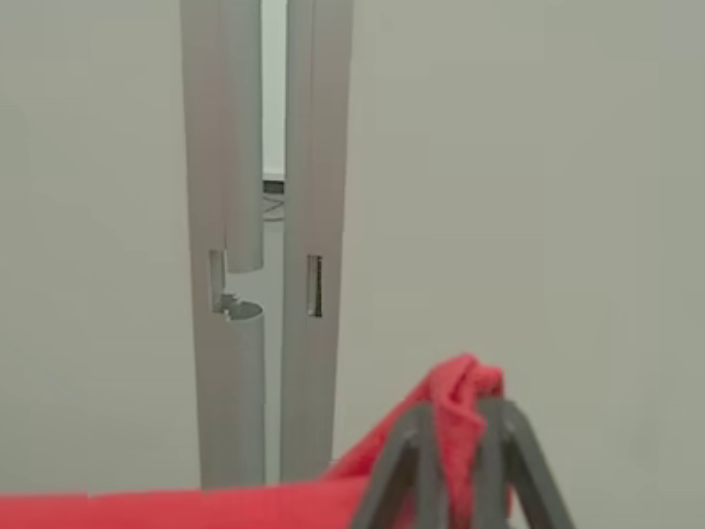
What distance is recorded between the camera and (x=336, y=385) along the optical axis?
19.43 inches

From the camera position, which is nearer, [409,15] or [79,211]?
[409,15]

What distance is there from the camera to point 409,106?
448 millimetres

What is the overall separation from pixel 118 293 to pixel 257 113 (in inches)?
4.89

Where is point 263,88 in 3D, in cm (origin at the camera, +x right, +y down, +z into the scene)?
(-4.3, -8.6, 45.4)

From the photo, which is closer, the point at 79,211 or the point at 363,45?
the point at 363,45

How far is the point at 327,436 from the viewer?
19.82 inches

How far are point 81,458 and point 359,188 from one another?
22.7cm

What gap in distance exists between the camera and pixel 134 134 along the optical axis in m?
0.463

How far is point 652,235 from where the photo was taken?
1.491 feet

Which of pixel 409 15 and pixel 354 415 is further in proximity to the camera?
pixel 354 415

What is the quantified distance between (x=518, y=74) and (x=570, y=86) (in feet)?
0.086

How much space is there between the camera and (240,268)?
0.481m

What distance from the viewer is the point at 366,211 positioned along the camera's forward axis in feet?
1.530

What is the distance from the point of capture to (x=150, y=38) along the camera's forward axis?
1.474 ft

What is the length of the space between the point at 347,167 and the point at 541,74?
0.107 m

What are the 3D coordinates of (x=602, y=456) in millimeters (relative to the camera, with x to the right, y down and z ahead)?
(144, 110, 490)

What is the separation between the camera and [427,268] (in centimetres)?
47.1

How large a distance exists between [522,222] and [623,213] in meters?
0.053

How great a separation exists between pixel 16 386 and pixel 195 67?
20.6 centimetres

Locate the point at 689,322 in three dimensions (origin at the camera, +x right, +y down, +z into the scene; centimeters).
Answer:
(18.3, 3.1, 46.5)
